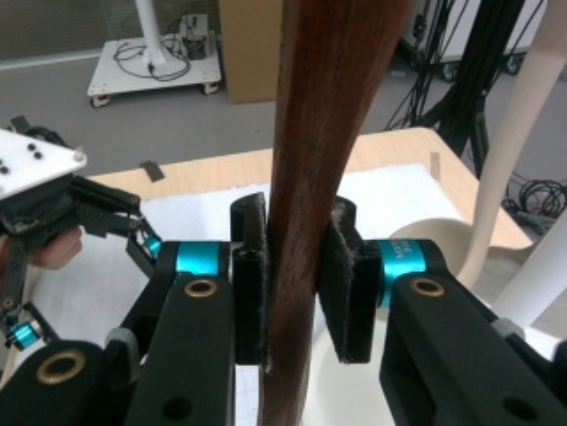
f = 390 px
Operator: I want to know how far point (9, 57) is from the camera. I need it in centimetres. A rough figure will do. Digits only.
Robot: 219
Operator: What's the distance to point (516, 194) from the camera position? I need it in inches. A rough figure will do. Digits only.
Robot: 57
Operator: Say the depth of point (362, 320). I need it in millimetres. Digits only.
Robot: 83
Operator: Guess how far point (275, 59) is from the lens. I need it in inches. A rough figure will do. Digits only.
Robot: 69
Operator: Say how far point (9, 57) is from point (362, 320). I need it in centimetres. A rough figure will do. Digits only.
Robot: 287
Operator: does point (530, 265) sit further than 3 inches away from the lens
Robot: Yes
